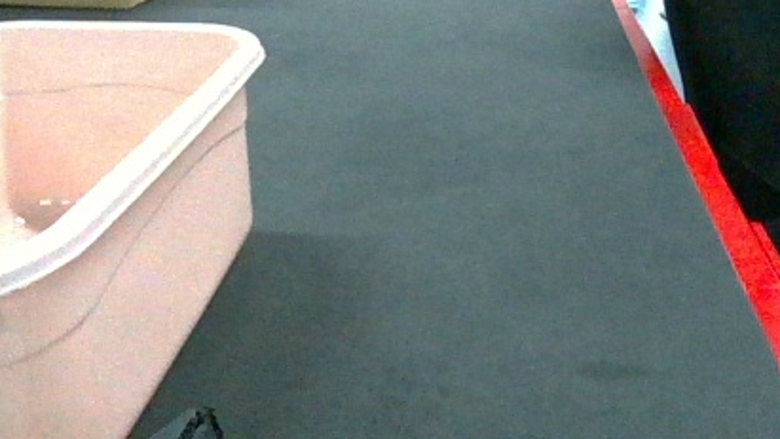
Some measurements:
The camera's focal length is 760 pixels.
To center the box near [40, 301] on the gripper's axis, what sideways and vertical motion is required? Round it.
You'd move 17 cm to the left and 9 cm down.

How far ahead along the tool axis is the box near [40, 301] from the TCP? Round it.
That'd be 16 cm.

